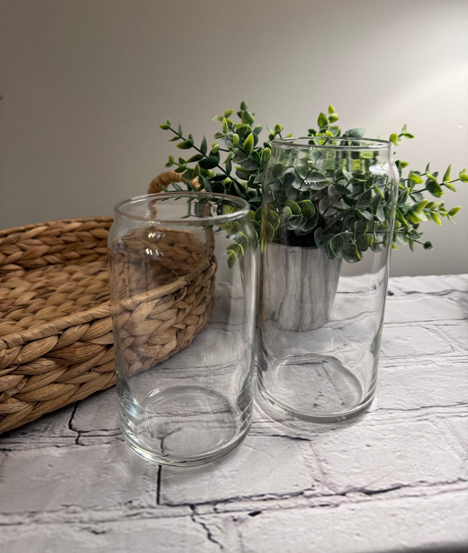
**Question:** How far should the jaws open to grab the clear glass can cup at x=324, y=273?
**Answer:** Around 0.071 meters across.

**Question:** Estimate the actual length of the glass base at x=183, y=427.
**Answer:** Probably 0.068 meters.

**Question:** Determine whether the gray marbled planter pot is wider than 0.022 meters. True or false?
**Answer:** true

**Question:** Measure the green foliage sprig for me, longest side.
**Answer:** Estimated 0.162 meters.

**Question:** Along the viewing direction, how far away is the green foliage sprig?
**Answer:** It's about 0.350 meters away.

